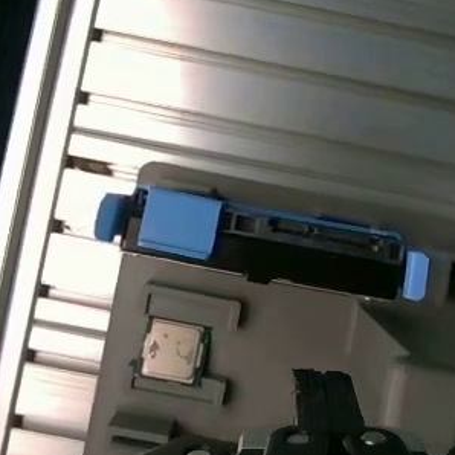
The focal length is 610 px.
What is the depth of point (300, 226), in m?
0.217
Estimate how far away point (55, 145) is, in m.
0.366
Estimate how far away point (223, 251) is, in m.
0.213
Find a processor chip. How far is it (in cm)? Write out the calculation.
Location: (174, 350)
Endpoints: (144, 346), (204, 357)
Size in pixels = √((204 - 144)² + (357 - 346)²) = 61 px
Physical size ≈ 3.5 cm
Depth = focal length · physical size / size in pixels = 610 · 3.5 / 61 = 35.0 cm
